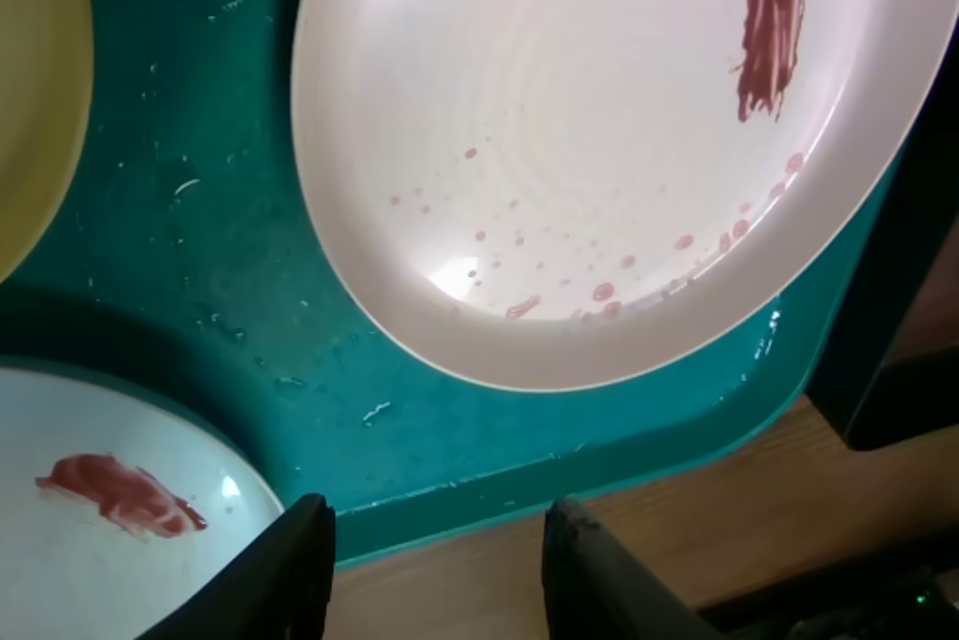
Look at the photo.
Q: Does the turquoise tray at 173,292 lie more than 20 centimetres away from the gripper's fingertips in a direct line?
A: No
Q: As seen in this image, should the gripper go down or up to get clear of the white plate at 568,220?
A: Down
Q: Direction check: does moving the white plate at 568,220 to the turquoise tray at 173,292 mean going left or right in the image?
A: Left
